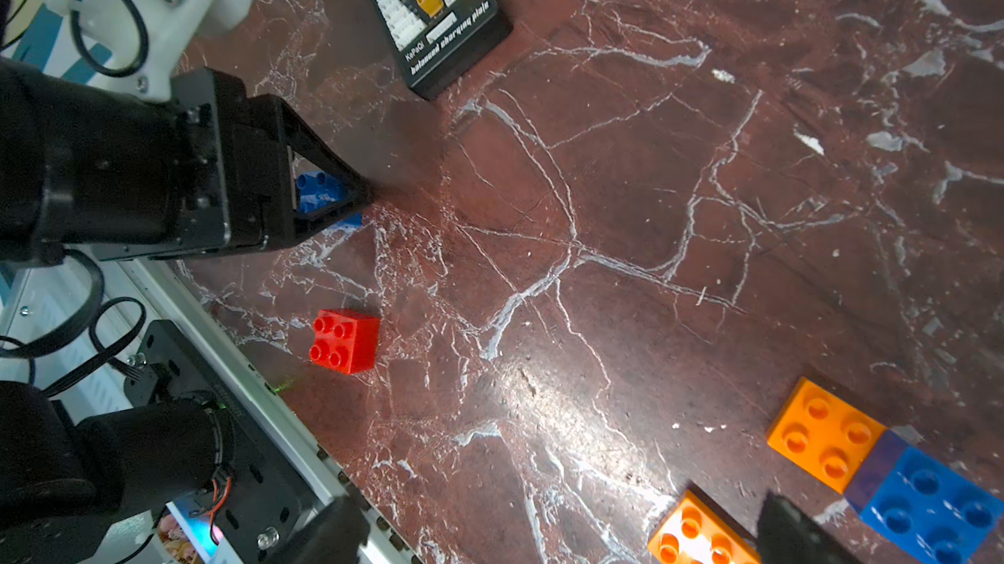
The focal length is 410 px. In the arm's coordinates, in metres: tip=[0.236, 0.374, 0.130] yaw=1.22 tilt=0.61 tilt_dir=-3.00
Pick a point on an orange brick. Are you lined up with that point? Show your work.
Orange brick: pixel (822, 432)
Where the gripper would land if lowered vertically: (631, 407)
Error right in the picture ≈ 0.081 m
Error up in the picture ≈ -0.001 m
Picture right, in the arm's axes = (cos(yaw), sin(yaw)) = (cos(1.22), sin(1.22)) = (0.344, 0.939)
Picture up, in the arm's axes = (-sin(yaw), cos(yaw)) = (-0.939, 0.344)
Move = error right · picture right + error up · picture up = 0.081 · (0.344, 0.939) + (-0.001) · (-0.939, 0.344) = (0.029, 0.076) m
Target = tip + move = (0.236, 0.374) + (0.029, 0.076) = (0.265, 0.450) m
Distance to move = √(0.029² + 0.076²) = 0.081 m
Lined up (within 0.02 m)? 0.081 ≥ 0.02, so no
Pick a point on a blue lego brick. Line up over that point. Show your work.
Blue lego brick: pixel (931, 510)
Where the gripper would land if lowered vertically: (631, 407)
Error right in the picture ≈ 0.109 m
Error up in the picture ≈ -0.019 m
Picture right, in the arm's axes = (cos(yaw), sin(yaw)) = (cos(1.22), sin(1.22)) = (0.344, 0.939)
Picture up, in the arm's axes = (-sin(yaw), cos(yaw)) = (-0.939, 0.344)
Move = error right · picture right + error up · picture up = 0.109 · (0.344, 0.939) + (-0.019) · (-0.939, 0.344) = (0.055, 0.096) m
Target = tip + move = (0.236, 0.374) + (0.055, 0.096) = (0.291, 0.470) m
Distance to move = √(0.055² + 0.096²) = 0.111 m
Lined up to begin with (within 0.02 m)? 0.111 ≥ 0.02, so no
